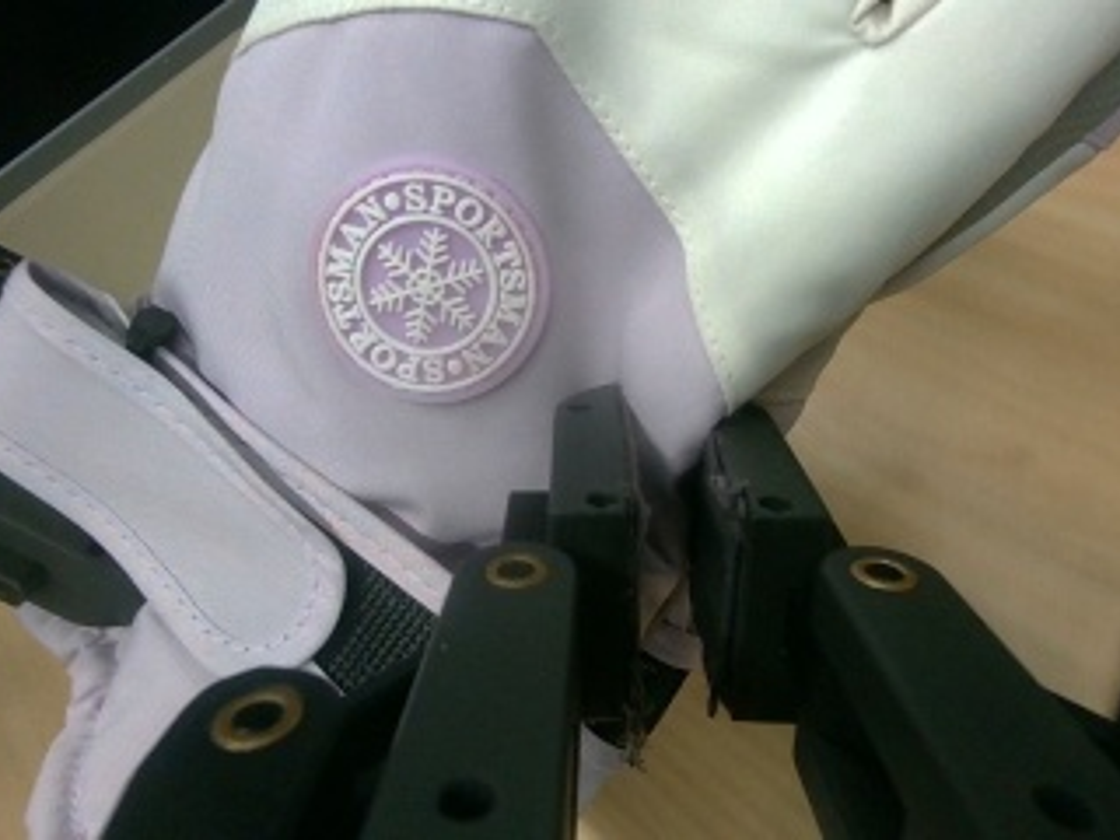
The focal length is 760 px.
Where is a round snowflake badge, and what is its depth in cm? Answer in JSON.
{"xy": [428, 253], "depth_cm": 9.2}
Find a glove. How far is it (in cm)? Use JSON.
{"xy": [537, 201], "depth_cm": 9.2}
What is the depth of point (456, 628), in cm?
6.2
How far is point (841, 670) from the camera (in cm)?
6.6
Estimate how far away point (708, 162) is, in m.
0.091
